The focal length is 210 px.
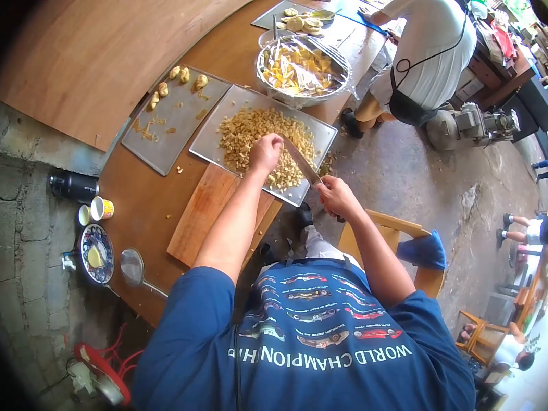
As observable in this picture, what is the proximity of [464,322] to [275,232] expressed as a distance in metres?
2.548

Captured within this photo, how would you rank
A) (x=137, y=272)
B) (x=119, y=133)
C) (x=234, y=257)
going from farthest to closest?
1. (x=119, y=133)
2. (x=137, y=272)
3. (x=234, y=257)

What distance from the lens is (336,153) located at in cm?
154.7

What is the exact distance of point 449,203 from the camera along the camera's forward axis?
1.538 metres

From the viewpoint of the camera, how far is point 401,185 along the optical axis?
153.3cm

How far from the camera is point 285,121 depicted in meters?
0.724

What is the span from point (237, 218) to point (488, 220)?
118.07 inches

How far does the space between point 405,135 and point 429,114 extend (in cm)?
95.5

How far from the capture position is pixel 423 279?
819 mm

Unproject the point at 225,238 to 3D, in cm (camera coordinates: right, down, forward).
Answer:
(-9.0, 6.1, 38.3)

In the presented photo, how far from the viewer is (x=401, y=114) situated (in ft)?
2.398

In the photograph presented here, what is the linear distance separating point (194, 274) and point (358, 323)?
10.57 inches

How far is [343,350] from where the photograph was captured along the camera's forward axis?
0.657 feet

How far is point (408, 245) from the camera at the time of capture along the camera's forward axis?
36.93 inches

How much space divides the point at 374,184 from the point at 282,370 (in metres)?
1.562

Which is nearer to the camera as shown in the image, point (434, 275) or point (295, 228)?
point (434, 275)

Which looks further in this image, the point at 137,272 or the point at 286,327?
the point at 137,272

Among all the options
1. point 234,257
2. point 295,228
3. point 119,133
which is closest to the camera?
point 234,257

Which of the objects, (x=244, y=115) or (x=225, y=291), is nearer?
(x=225, y=291)

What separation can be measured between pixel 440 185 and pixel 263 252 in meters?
1.704

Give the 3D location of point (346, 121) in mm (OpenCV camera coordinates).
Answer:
(572, -680, 1535)

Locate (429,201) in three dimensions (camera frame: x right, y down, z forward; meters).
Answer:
(1.378, -0.040, 1.509)

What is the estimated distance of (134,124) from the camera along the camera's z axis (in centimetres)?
76.0
